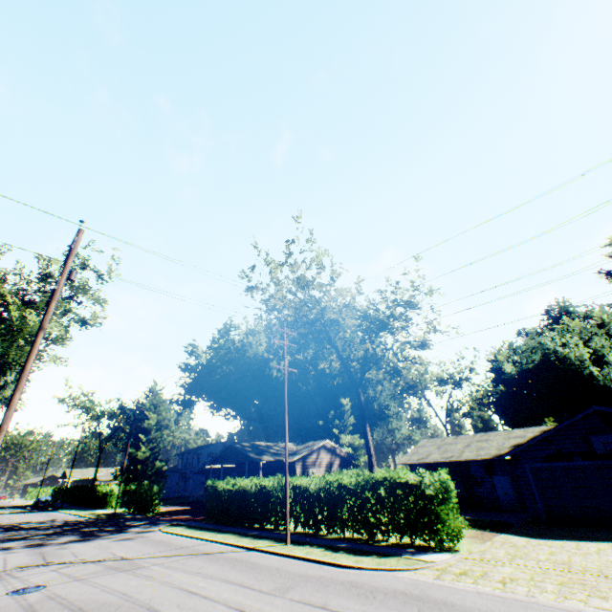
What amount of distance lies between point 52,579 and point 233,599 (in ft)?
27.1

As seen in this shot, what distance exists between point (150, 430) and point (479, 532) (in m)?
49.3

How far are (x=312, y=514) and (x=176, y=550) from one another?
23.7 ft

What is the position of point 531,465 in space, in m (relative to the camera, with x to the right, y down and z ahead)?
(13.84, 9.79, 18.81)

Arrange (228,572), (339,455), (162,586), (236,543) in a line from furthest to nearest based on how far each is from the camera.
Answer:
(339,455)
(236,543)
(228,572)
(162,586)

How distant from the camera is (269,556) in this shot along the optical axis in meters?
13.6

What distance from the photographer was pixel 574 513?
55.6ft

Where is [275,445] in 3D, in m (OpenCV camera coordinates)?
(-3.84, 17.72, 38.97)

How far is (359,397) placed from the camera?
32.3 m

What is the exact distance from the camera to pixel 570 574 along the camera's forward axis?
9531 millimetres

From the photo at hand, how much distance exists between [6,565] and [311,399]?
167ft

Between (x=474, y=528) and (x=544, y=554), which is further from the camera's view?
(x=474, y=528)

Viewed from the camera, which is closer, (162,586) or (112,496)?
(162,586)

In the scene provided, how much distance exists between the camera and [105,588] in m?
10.4

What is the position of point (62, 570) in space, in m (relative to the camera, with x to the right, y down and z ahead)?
(-10.28, 11.17, 12.93)

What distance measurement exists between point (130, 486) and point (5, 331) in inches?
1138

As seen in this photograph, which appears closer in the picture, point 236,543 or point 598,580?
point 598,580

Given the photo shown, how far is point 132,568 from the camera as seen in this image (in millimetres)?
12711

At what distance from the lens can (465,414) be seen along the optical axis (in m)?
43.4

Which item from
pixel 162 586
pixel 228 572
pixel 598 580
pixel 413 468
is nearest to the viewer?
pixel 598 580

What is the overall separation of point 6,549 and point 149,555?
36.0 ft

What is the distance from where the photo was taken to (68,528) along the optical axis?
82.9 feet

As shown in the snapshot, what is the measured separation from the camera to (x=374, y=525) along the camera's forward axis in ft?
48.6
